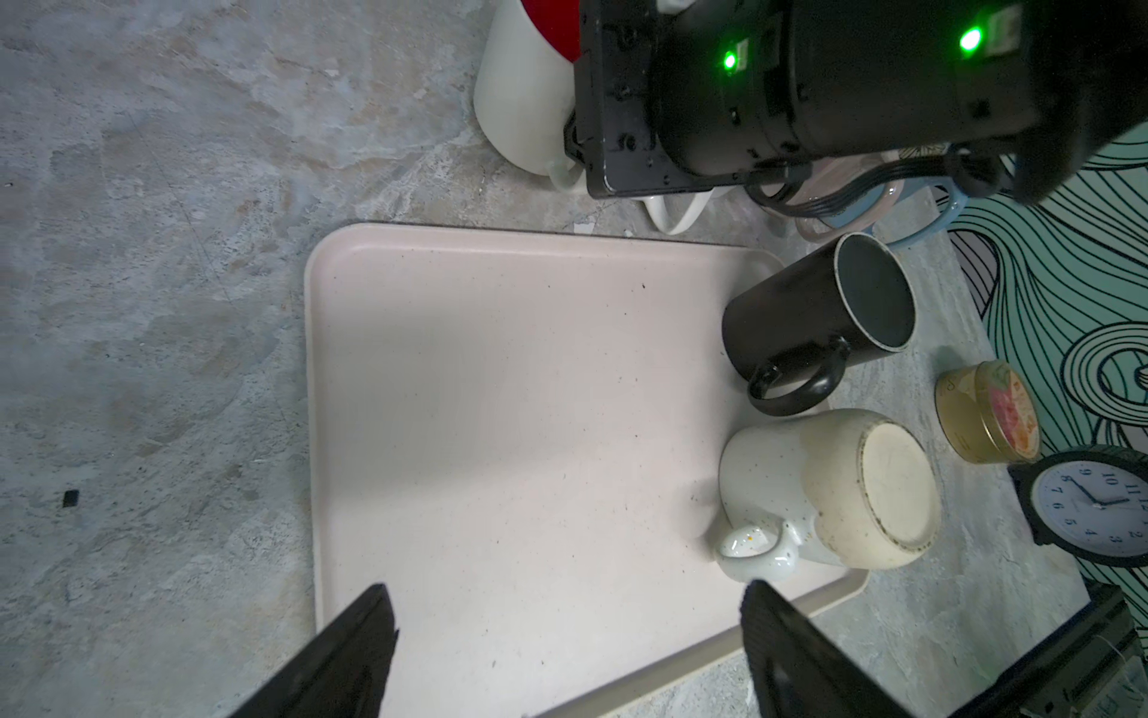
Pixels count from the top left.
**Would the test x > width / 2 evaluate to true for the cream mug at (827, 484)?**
Yes.

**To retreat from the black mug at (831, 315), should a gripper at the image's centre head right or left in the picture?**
Left.

